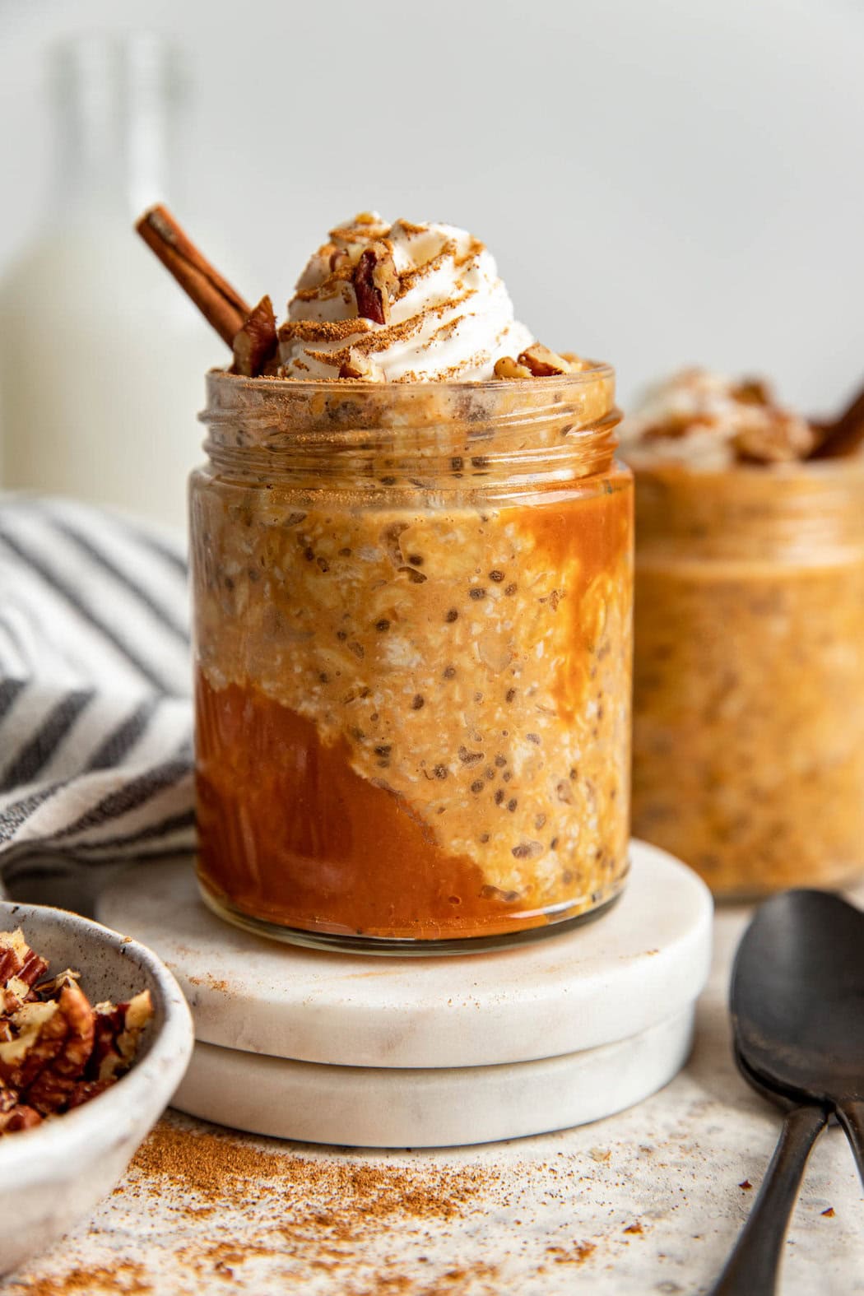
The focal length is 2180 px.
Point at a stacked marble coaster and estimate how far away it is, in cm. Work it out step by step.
Position in the image: (430, 1019)
Endpoints: (197, 1024), (689, 1014)
Size in the image = √((689 − 197)² + (1024 − 1014)²) = 492 px
True size ≈ 8.1 cm
Distance from the camera = focal length × true size ÷ size in the image = 2180 × 8.1 ÷ 492 = 35.9 cm
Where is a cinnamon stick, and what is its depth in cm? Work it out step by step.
Position in the image: (194, 274)
Endpoints: (146, 211), (240, 329)
Size in the image = √((240 − 146)² + (329 − 211)²) = 151 px
True size ≈ 2.7 cm
Distance from the camera = focal length × true size ÷ size in the image = 2180 × 2.7 ÷ 151 = 39.0 cm
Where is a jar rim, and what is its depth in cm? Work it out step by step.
Position in the image: (416, 387)
Endpoints: (210, 383), (614, 374)
Size in the image = √((614 − 210)² + (383 − 374)²) = 404 px
True size ≈ 6.5 cm
Distance from the camera = focal length × true size ÷ size in the image = 2180 × 6.5 ÷ 404 = 35.1 cm
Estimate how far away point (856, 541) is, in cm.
47.4
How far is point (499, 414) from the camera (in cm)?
34.6
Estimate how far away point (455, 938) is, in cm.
36.0
